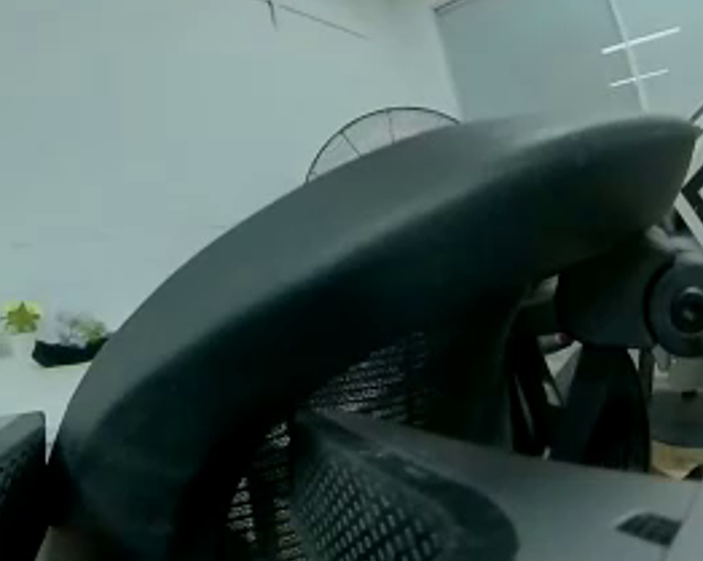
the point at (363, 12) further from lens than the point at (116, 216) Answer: yes
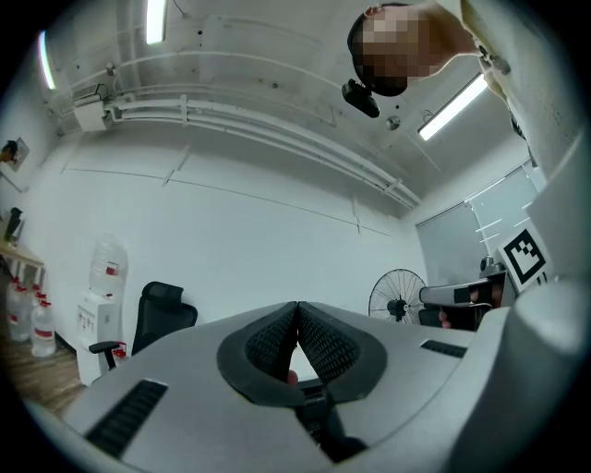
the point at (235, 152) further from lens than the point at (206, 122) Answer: yes
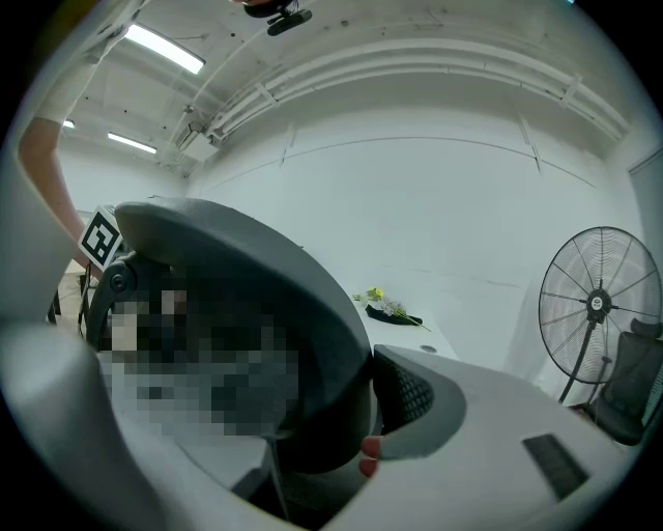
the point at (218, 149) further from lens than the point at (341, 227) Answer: yes
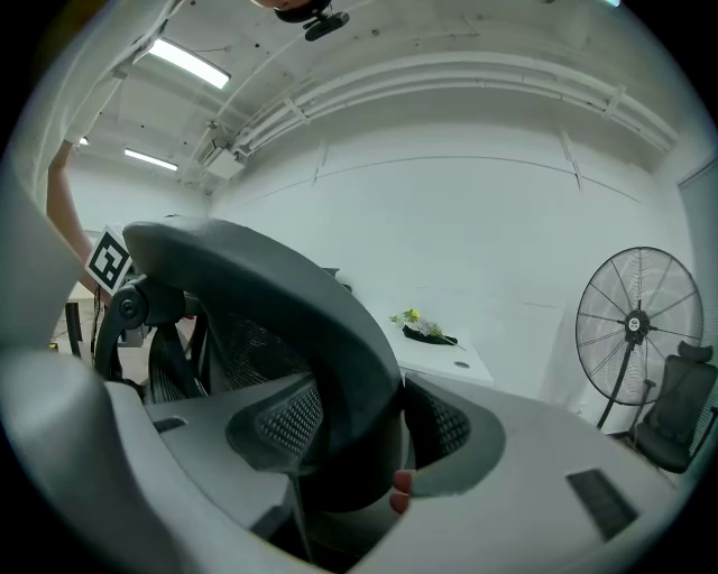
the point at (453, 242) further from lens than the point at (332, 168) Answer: no
